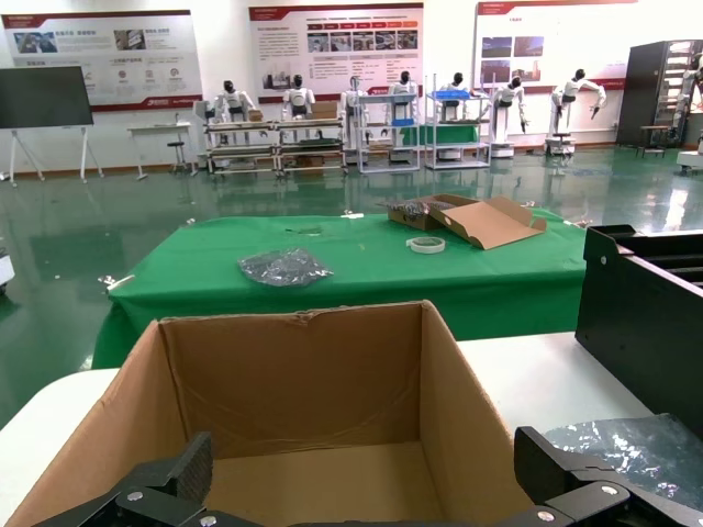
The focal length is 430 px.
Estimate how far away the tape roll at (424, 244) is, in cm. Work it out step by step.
Real span ≈ 9.3 cm
Opposite edges: (406, 245), (445, 245)
Apparent span = 445 − 406 = 39 px
Distance from the camera = focal length × real span ÷ apparent span = 430 × 9.3 ÷ 39 = 102.5 cm
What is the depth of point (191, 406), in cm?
39.9
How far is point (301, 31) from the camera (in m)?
6.65
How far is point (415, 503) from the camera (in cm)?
36.6
